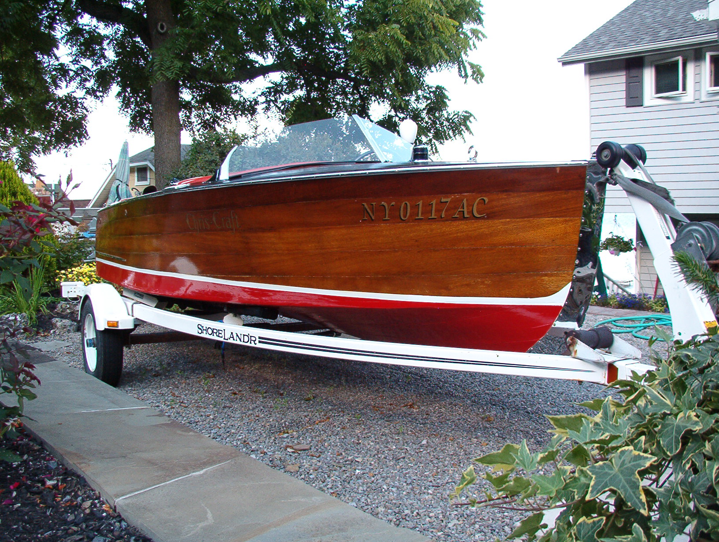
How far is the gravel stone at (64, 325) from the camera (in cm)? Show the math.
Edges: (51, 324), (77, 324)
Actual size ≈ 32.1 cm
Size in pixels = 77 - 51 = 26 px
Focal length ≈ 550 px
Distance = focal length * actual size / size in pixels = 550 * 32.1 / 26 = 679.0 cm
